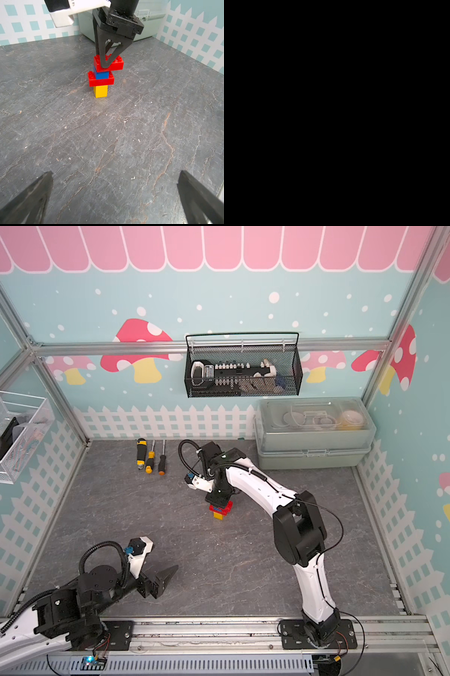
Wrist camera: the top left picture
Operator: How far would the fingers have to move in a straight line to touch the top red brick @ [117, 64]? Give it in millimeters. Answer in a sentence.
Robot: The top red brick @ [117, 64] lies roughly 244 mm from the fingertips.
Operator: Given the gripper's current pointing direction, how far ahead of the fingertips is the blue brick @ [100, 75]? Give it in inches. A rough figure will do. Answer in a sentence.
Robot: To be level with the blue brick @ [100, 75], the gripper must still advance 9 in.
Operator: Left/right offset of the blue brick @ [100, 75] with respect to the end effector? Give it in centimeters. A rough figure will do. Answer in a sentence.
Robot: The sideways correction needed to align the end effector with the blue brick @ [100, 75] is 3 cm left.
